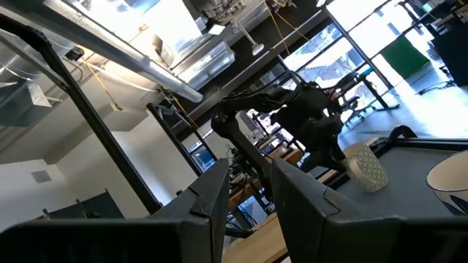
Input: To center the gripper on the blue-flowered mug seen at 447,178, go left or right? Use a full sentence.
Output: In this image, the blue-flowered mug seen at 447,178 sits on the gripper's right.
Input: From the gripper's perspective, how far above or below its aim is the blue-flowered mug seen at 447,178? Give it in cm. Use a full sentence.
Output: In the tool frame, the up-or-down offset from the tool line to the blue-flowered mug seen at 447,178 is 8.7 cm down.
